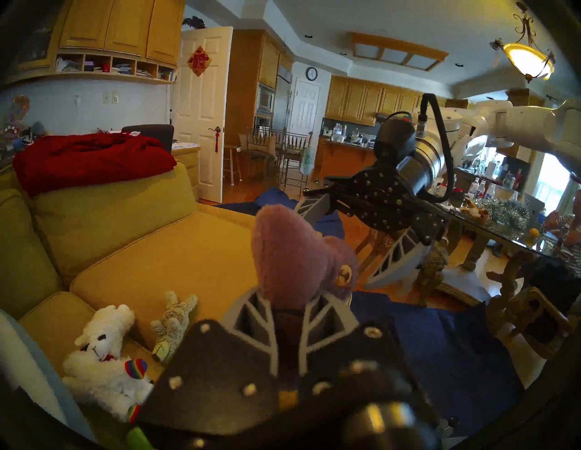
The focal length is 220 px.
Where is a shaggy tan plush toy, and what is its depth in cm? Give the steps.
Pixel: (173, 320)
Edges: (154, 357), (180, 301)
Size in the image = sqrt((180 - 154)^2 + (357 - 301)^2) = 62 px
Physical size: about 11.4 cm
Distance from the camera = focal length * physical size / size in the image = 220 * 11.4 / 62 = 40.5 cm
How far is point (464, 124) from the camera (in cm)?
29.2
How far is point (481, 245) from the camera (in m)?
1.830
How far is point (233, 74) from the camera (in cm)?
319.9
